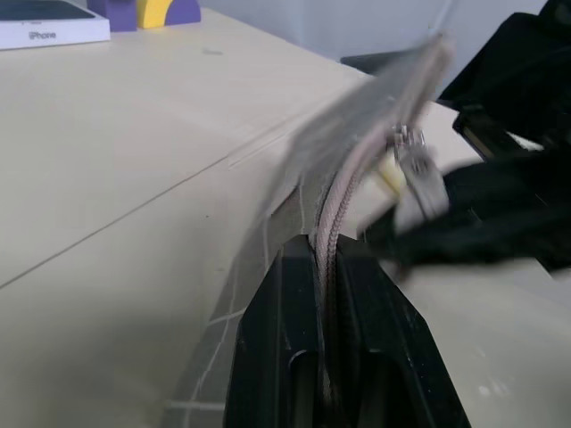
**How far is the spot at (133, 222) from me, looking through this camera in millimetres? Answer in a sentence.**
From where the picture was taken, the spot at (133, 222) is about 226 mm away.

**Estimate how far from the lens the grid pouch at (358, 142) is. I need it in millimetres. Answer in a sentence.**
The grid pouch at (358, 142) lies at roughly 98 mm from the camera.

**What is the true 3D distance from the grid pouch at (358, 142) to the spot at (189, 187) in millimetres? Answer in a sentence.**
The distance of the grid pouch at (358, 142) from the spot at (189, 187) is about 194 mm.

